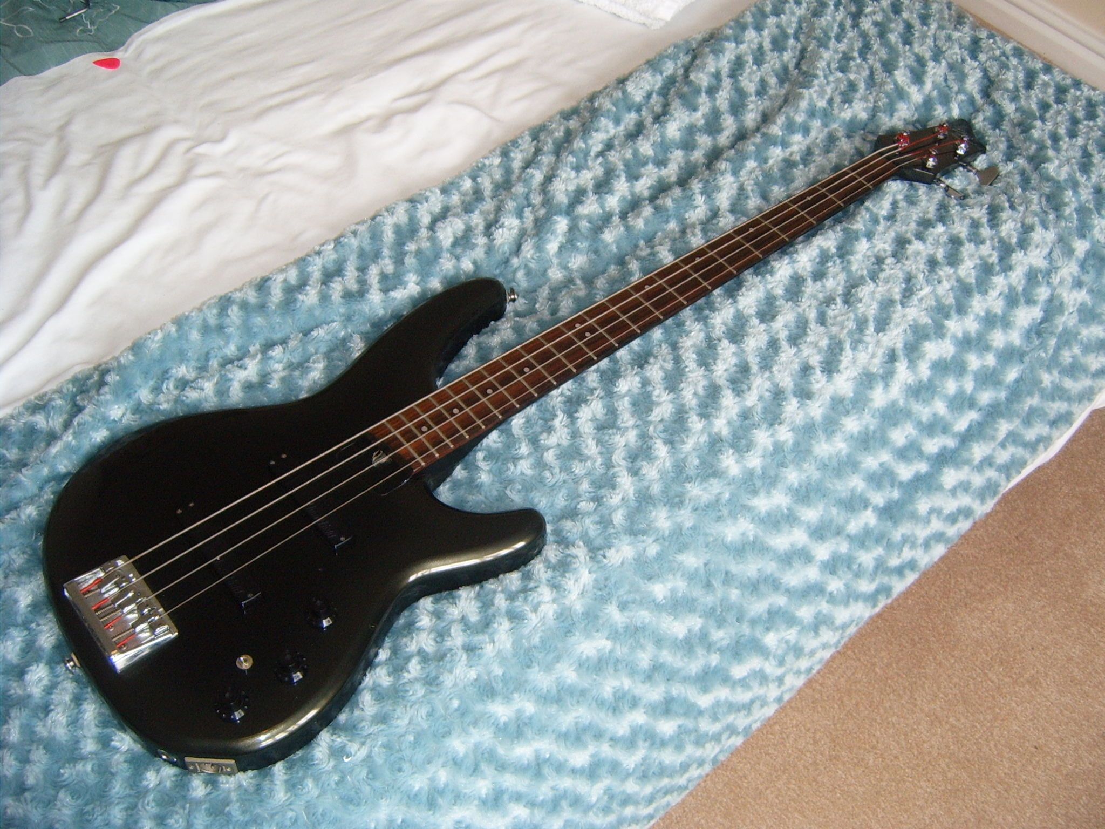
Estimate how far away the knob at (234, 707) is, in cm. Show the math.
Edge pixels: (244, 692), (224, 721)
Actual span ≈ 2.5 cm
Span in the image = sqrt((244 - 224)^2 + (721 - 692)^2) = 35 px
Focal length ≈ 1210 px
Distance from the camera = focal length * actual span / span in the image = 1210 * 2.5 / 35 = 86.4 cm
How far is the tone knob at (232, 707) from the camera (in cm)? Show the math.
Edge pixels: (243, 691), (223, 720)
Actual span ≈ 2.5 cm
Span in the image = sqrt((243 - 223)^2 + (720 - 691)^2) = 35 px
Distance from the camera = focal length * actual span / span in the image = 1210 * 2.5 / 35 = 86.4 cm
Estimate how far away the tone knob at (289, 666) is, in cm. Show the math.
Edge pixels: (291, 651), (291, 684)
Actual span ≈ 2.4 cm
Span in the image = 684 - 651 = 33 px
Distance from the camera = focal length * actual span / span in the image = 1210 * 2.4 / 33 = 88.0 cm
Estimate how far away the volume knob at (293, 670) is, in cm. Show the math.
Edge pixels: (291, 651), (291, 685)
Actual span ≈ 2.4 cm
Span in the image = 685 - 651 = 34 px
Distance from the camera = focal length * actual span / span in the image = 1210 * 2.4 / 34 = 85.4 cm
